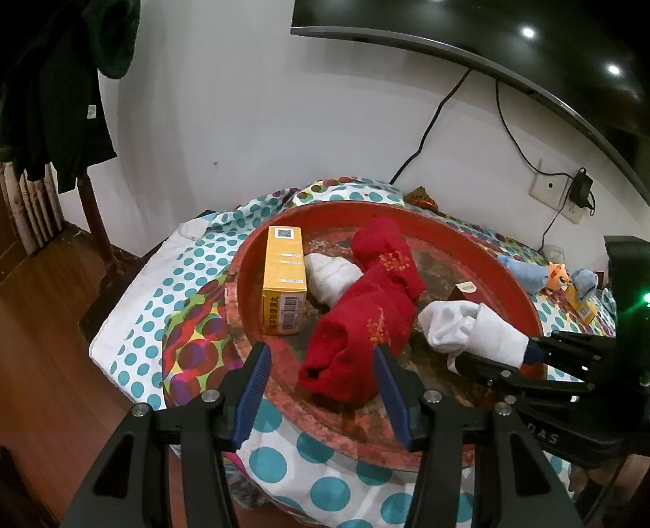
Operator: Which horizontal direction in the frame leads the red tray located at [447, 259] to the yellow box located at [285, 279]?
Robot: left
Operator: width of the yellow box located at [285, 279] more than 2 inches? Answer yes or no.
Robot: no
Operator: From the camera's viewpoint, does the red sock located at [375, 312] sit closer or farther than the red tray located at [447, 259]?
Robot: closer
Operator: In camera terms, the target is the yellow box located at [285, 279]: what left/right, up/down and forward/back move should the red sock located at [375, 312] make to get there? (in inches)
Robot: left: 2.4 inches, up: 0.8 inches, forward: 0.6 inches
